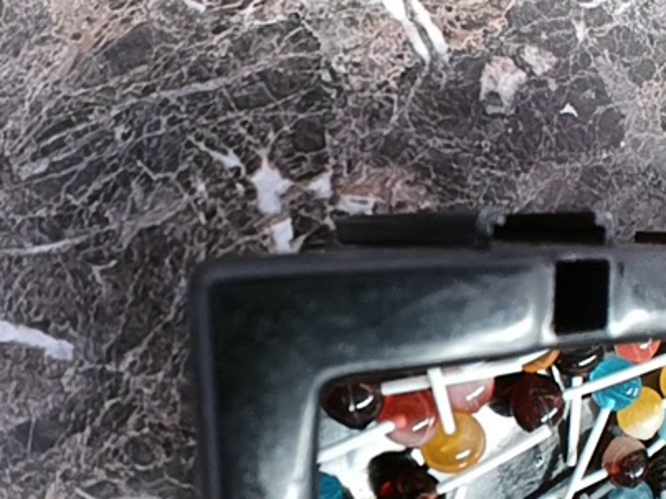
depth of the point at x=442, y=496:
121 millimeters
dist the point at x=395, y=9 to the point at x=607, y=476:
136 millimeters
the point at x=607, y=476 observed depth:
139 millimeters
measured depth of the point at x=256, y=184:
124 millimeters
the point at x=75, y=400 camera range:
115 millimeters
